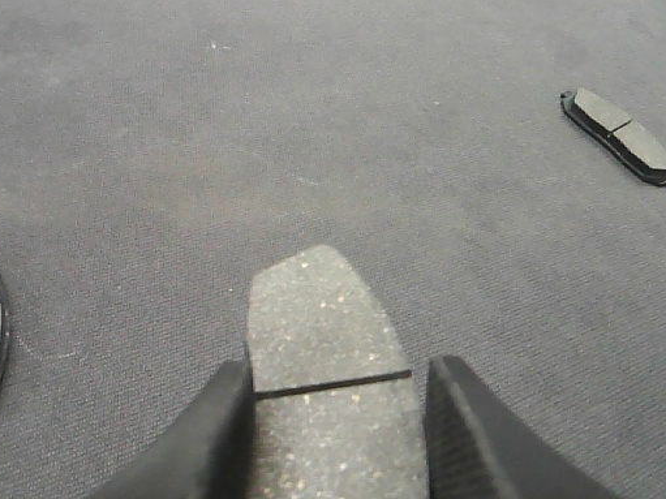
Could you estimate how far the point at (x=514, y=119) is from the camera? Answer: 52.0 centimetres.
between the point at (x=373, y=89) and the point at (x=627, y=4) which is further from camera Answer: The point at (x=627, y=4).
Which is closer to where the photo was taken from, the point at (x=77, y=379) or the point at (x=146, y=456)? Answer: The point at (x=146, y=456).
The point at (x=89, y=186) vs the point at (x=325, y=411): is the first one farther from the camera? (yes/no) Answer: Yes.
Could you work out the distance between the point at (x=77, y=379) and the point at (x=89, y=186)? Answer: 13.1 centimetres.
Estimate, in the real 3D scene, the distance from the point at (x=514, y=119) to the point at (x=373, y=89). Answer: 11.7 centimetres.
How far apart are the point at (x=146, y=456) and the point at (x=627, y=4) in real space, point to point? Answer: 72.7 centimetres.
